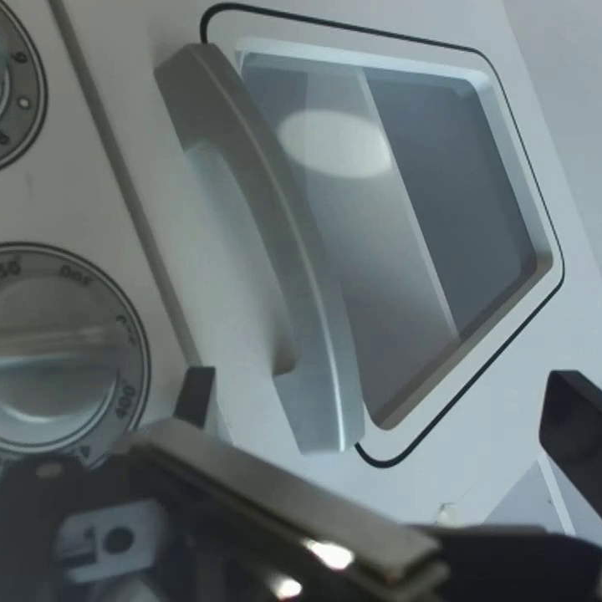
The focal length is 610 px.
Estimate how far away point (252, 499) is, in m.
0.09
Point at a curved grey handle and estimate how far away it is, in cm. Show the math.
Pixel: (213, 109)
Edges: (195, 44), (350, 445)
Apparent size = sqrt((350 - 195)^2 + (445 - 44)^2) = 430 px
Real size ≈ 12.2 cm
Distance = focal length * real size / apparent size = 610 * 12.2 / 430 = 17.3 cm
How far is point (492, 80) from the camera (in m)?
0.33
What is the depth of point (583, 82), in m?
0.40
